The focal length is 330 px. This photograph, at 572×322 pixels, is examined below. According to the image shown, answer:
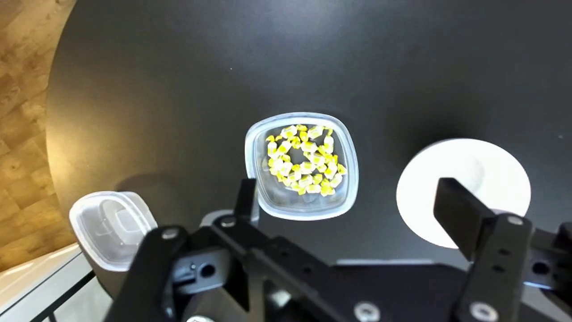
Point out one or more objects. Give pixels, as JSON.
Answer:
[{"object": "transparent bowl", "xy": [308, 213]}]

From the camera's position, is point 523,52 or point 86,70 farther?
point 86,70

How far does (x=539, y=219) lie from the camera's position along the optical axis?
1.636 feet

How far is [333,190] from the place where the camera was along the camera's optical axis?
0.548 meters

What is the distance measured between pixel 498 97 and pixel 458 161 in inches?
4.32

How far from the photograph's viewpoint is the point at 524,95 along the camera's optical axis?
444 mm

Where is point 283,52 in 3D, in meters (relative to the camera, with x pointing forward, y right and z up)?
(0.498, -0.006, 0.166)

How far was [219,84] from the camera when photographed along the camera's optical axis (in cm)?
54.0

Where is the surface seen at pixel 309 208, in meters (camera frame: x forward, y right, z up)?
(0.560, 0.037, -0.079)

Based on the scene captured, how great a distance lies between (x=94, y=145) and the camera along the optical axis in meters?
0.647

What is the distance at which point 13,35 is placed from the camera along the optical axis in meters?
1.410

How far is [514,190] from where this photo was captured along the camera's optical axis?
0.415m

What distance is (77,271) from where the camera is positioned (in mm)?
1280

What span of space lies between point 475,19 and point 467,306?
46.3cm

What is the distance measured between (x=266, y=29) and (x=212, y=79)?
0.397 ft

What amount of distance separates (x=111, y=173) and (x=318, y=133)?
436mm

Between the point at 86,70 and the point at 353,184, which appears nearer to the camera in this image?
the point at 353,184

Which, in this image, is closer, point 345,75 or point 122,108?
point 345,75
